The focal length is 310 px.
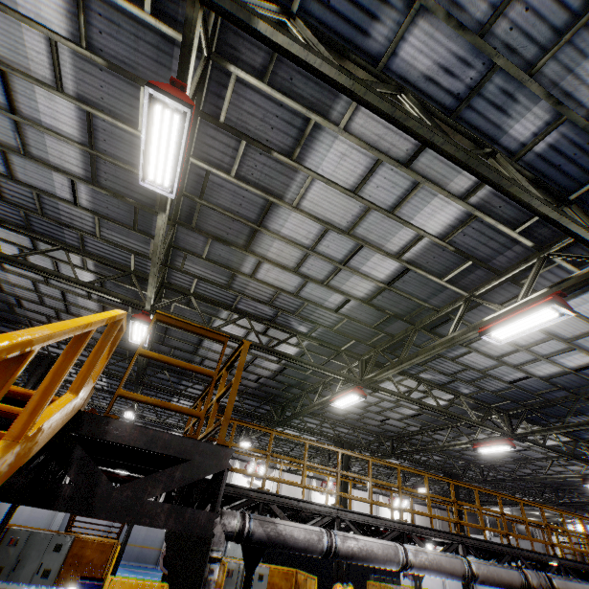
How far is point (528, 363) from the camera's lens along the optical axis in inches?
407

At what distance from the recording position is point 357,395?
10.9 m

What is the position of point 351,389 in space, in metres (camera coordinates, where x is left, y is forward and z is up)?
(-2.09, 11.38, -3.51)

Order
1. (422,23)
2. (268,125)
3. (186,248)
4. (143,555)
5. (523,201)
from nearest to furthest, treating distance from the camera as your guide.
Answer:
(422,23)
(523,201)
(268,125)
(186,248)
(143,555)

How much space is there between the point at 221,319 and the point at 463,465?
22.1 meters

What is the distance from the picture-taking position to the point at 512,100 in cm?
468

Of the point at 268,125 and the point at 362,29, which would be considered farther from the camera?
the point at 268,125

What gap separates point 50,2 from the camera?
452 cm

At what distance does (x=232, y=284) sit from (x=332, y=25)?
662cm

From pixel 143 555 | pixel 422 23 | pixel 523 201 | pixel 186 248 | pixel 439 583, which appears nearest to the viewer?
pixel 422 23

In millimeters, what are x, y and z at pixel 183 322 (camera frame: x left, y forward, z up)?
(1469, 4037, -367)

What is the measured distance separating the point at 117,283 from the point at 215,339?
7.68 meters

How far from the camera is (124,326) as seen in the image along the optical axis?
11.6 ft

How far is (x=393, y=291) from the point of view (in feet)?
27.7

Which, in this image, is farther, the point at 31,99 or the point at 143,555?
the point at 143,555

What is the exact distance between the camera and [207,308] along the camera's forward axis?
1065 cm

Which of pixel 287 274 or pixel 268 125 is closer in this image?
pixel 268 125

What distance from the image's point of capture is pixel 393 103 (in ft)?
13.3

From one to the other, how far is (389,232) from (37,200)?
868cm

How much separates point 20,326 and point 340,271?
14880 mm

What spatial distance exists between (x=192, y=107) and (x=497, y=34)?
13.8 feet

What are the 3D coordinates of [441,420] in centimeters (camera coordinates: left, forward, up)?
(-759, 1598, -656)

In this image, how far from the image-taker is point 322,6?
4142 mm
